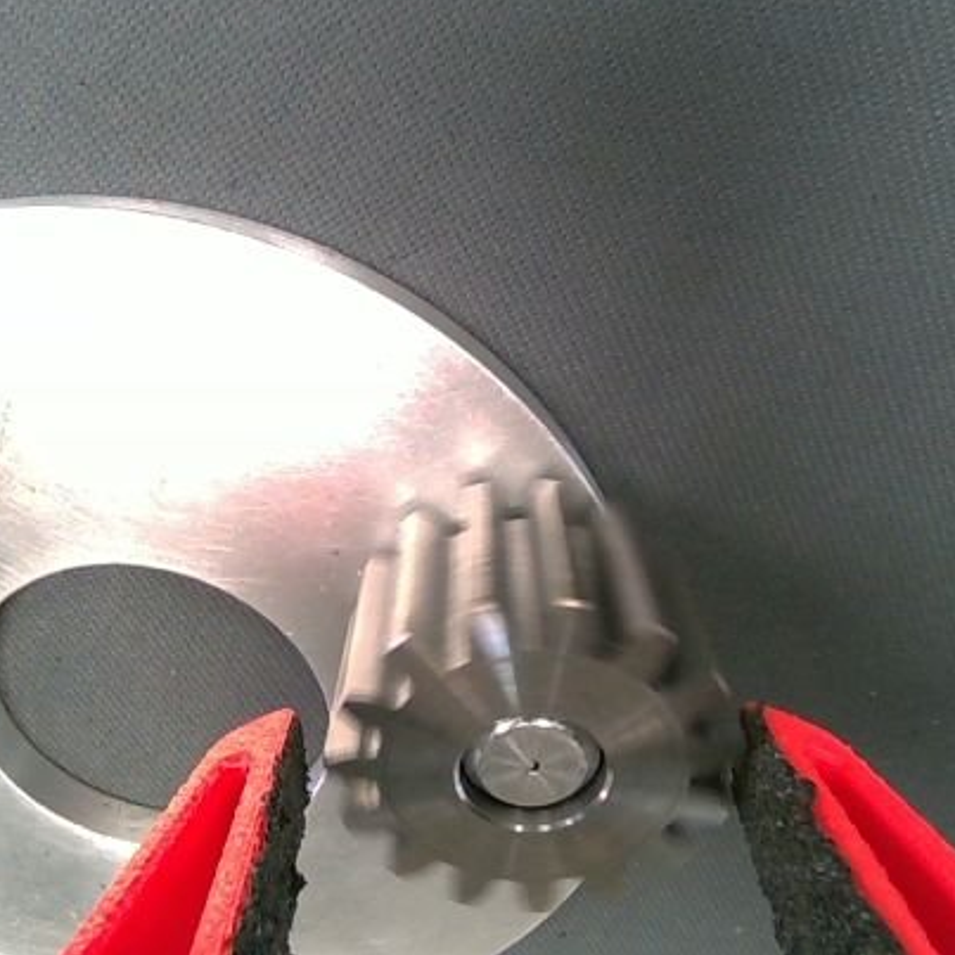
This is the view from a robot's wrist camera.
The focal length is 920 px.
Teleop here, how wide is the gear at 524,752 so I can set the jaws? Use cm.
It's about 3.5 centimeters across.

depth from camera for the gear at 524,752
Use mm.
88 millimeters.

